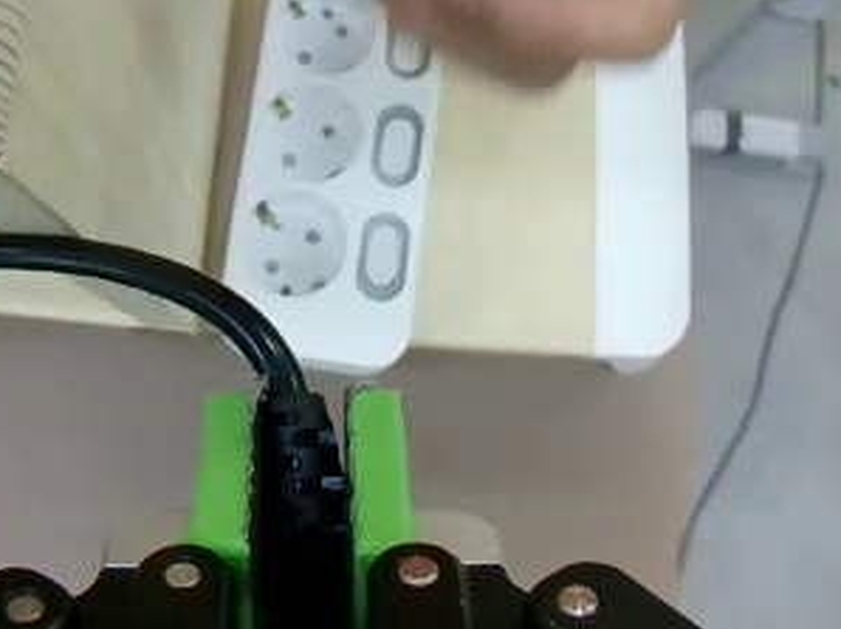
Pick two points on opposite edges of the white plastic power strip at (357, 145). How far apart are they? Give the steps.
Actual size ≈ 6.9 cm
Edges: (250, 128), (431, 158)
Size in pixels = √((431 - 250)² + (158 - 128)²) = 183 px
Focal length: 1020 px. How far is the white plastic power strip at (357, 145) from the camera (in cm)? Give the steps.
Depth = focal length × actual size / size in pixels = 1020 × 6.9 / 183 = 38.5 cm
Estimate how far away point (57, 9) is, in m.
0.151
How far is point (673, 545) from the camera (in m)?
0.419
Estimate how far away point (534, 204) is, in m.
0.408
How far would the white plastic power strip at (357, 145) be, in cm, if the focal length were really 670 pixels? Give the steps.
Depth = focal length × actual size / size in pixels = 670 × 6.9 / 183 = 25.3 cm
